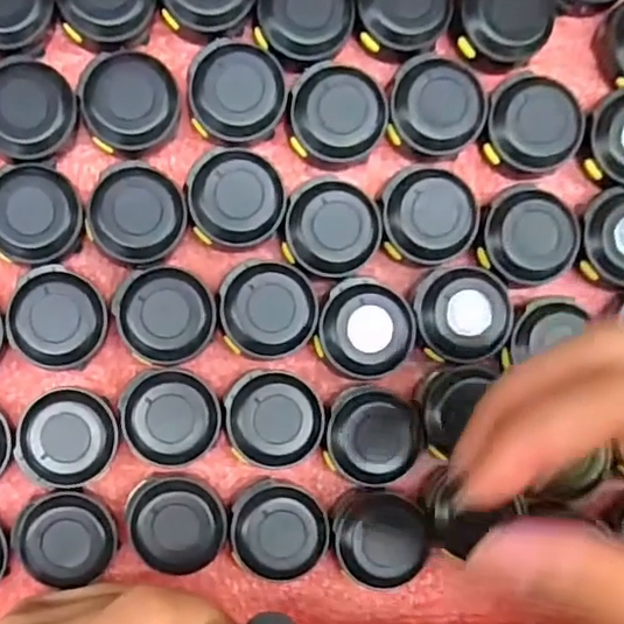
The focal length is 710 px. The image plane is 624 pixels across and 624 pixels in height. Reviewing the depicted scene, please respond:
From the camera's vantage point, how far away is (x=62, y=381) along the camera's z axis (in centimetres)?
20.8

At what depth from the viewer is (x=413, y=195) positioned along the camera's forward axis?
8.90 inches

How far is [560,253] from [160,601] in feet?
0.52

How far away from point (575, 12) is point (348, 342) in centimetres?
12.9

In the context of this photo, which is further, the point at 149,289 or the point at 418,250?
the point at 418,250

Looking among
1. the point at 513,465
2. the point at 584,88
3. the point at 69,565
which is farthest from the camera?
the point at 584,88

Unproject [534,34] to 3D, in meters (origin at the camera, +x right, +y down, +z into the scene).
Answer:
(0.065, -0.083, 0.243)

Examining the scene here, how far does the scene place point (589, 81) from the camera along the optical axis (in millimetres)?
254

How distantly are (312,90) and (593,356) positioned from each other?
11.5 cm

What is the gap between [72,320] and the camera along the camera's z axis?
0.659 ft

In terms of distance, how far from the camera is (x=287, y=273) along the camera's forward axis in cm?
21.9

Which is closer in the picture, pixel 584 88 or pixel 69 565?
pixel 69 565

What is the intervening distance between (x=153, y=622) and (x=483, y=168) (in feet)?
0.56

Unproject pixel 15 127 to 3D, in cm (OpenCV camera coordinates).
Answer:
(-8.6, -5.3, 20.0)

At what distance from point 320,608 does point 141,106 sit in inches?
6.39

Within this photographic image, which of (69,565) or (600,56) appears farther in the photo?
(600,56)

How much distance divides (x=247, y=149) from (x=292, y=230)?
1.19 inches

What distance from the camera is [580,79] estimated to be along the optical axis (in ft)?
0.83

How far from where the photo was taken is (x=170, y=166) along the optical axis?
0.734 ft

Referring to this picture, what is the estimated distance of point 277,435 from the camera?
0.687ft

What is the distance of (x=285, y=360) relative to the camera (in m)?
0.23

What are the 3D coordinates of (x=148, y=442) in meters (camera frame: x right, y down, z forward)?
(-0.049, 0.039, 0.204)

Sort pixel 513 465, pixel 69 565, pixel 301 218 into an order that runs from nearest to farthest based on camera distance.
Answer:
pixel 513 465 < pixel 69 565 < pixel 301 218
